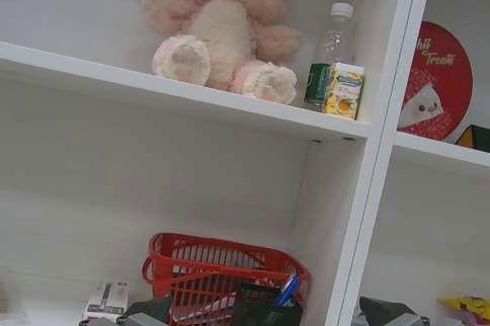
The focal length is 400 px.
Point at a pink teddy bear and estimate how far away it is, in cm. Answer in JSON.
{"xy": [225, 45], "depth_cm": 56.5}
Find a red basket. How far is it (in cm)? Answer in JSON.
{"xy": [200, 270], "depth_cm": 55.8}
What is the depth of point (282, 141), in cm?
73.6
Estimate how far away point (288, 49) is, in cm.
60.5
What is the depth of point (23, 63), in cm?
43.3
